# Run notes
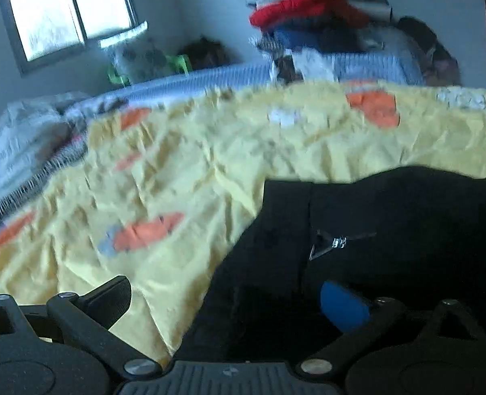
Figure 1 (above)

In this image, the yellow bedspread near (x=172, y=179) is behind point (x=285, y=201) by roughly 11.1 centimeters.
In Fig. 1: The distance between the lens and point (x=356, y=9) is 144.7 centimeters.
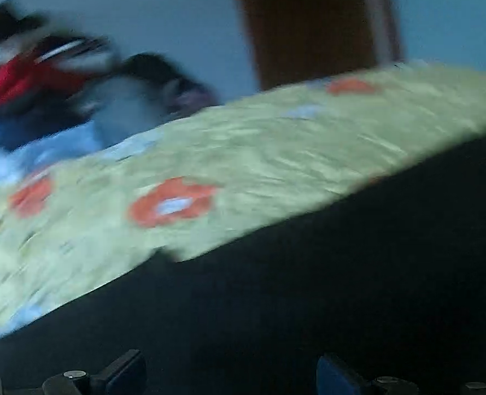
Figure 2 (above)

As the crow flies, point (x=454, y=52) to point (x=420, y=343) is 127.5 centimeters.
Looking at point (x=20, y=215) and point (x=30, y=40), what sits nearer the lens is point (x=20, y=215).
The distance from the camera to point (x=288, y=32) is 231.7 centimeters.
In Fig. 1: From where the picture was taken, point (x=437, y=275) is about 15.3 centimeters away.
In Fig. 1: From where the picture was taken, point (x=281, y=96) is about 56.3 centimeters away.
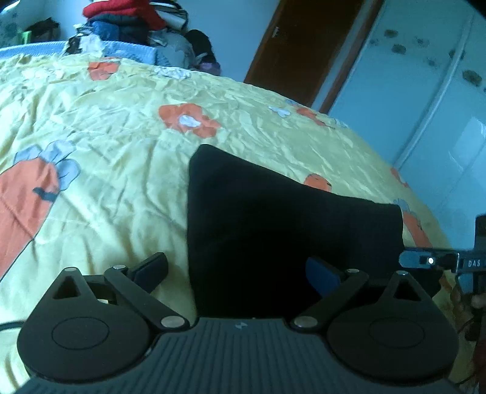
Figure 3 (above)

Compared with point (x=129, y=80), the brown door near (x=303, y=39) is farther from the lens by 144.1 centimeters.
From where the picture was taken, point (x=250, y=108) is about 43.7 centimeters away.
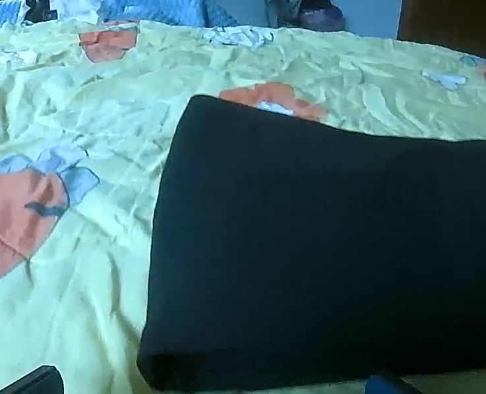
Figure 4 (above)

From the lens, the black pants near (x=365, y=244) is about 21.2 centimeters away.
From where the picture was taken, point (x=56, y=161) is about 32.3 centimeters away.
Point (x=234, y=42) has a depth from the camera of 64.6 centimeters.
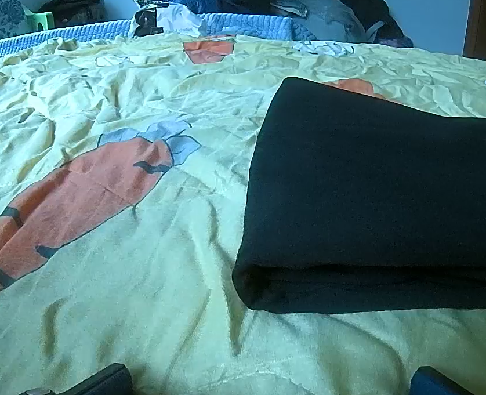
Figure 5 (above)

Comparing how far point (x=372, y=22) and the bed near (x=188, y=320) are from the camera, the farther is point (x=372, y=22).
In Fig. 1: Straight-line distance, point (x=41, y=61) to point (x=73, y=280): 201.2 centimeters.
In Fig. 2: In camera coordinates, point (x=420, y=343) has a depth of 16.7 centimeters.
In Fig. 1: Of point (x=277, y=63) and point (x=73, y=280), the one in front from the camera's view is point (x=73, y=280).
